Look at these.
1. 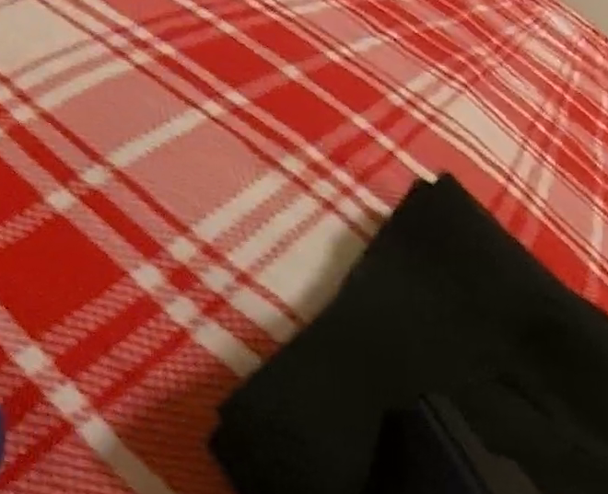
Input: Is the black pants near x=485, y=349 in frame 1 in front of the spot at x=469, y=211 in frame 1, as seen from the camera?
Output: yep
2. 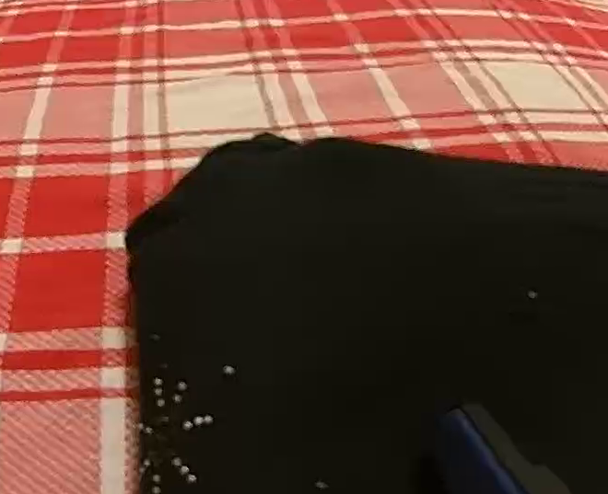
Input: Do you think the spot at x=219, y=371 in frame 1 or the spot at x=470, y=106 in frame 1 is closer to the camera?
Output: the spot at x=219, y=371 in frame 1
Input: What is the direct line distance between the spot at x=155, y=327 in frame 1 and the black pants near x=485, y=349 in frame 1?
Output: 9.7 cm
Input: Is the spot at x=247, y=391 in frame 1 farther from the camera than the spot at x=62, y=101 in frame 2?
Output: nope
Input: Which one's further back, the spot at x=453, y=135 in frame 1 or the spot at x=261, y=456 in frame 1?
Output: the spot at x=453, y=135 in frame 1
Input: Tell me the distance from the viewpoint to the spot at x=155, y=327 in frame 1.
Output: 14.4 cm
